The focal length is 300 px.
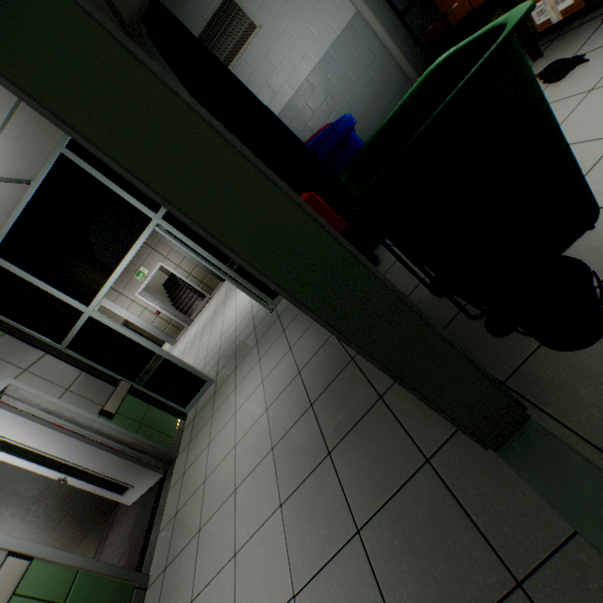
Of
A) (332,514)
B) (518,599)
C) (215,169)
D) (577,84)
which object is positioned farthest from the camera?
(577,84)

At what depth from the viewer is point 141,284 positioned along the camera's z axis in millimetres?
10703

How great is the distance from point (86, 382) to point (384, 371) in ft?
14.8

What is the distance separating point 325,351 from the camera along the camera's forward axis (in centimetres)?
274

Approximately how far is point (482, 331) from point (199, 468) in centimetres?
320

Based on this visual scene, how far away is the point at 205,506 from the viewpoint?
108 inches

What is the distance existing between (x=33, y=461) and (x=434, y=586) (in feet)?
15.9

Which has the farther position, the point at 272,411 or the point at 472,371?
the point at 272,411

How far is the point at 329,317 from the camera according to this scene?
878 millimetres

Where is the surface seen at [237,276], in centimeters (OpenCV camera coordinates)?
(-92, -36, 438)

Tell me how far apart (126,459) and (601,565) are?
14.7 ft

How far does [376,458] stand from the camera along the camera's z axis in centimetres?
166

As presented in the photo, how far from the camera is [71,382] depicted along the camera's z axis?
3.92m

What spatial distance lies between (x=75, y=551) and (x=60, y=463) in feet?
8.83

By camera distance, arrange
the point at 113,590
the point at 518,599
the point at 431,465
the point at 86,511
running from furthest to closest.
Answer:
the point at 86,511
the point at 113,590
the point at 431,465
the point at 518,599

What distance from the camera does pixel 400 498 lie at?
1.43 m

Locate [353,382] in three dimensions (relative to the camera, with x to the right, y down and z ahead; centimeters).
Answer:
(38, 58, 219)

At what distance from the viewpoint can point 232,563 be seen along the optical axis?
2.04 meters

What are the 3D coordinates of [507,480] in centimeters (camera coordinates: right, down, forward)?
(79, 68, 116)

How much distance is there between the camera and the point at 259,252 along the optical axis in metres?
0.78

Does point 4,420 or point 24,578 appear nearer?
point 24,578

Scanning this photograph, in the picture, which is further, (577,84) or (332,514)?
(577,84)

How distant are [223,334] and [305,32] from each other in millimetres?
4990
